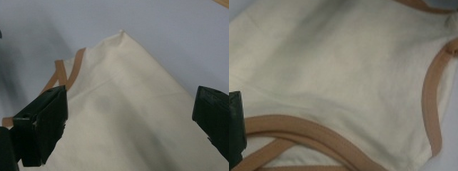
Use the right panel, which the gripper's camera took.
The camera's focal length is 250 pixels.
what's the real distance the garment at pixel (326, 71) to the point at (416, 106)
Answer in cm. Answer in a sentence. The direct distance between the garment at pixel (326, 71) and the point at (416, 106) works out to 8.4 cm.
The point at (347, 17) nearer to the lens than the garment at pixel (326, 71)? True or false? false
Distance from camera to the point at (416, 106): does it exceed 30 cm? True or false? false
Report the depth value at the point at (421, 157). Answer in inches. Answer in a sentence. The point at (421, 157) lies at roughly 7.0 in from the camera.
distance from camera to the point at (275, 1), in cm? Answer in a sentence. Along the camera's viewing axis, the point at (275, 1) is 27.7 cm out.
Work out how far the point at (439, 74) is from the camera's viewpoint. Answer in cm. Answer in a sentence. The z-distance from the camera to the point at (439, 74) is 22.5 cm.
